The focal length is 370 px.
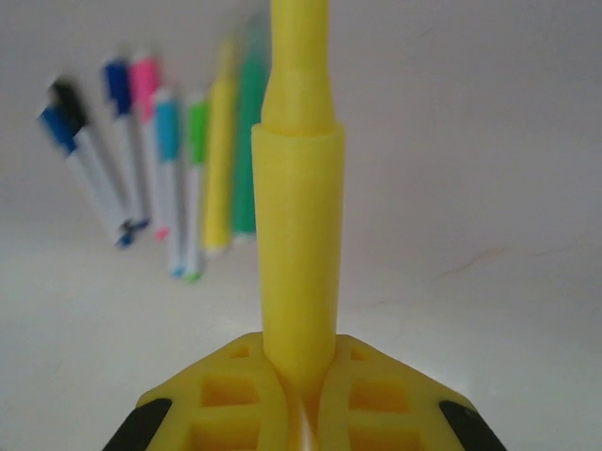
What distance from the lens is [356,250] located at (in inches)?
7.96

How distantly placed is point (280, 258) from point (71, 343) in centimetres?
29.0

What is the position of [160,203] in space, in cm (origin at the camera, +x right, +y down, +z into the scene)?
(-8.7, -1.4, 23.1)

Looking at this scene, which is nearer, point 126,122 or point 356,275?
point 356,275

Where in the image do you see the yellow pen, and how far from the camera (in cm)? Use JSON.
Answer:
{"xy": [296, 235], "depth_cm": 6.5}

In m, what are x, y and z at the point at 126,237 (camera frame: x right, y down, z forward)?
(-0.115, 0.008, 0.245)

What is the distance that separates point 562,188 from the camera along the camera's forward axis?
168 millimetres

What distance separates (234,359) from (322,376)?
0.019 metres

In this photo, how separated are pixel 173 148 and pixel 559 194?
0.673ft

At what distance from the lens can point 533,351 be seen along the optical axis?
0.181 meters

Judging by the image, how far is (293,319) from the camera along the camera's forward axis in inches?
2.78

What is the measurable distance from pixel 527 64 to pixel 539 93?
0.014m

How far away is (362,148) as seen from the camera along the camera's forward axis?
19.4cm

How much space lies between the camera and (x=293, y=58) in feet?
0.186

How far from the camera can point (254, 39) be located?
203 millimetres

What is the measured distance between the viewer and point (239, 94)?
7.86 inches

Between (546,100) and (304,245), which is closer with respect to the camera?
(304,245)

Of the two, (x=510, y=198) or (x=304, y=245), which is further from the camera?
(x=510, y=198)
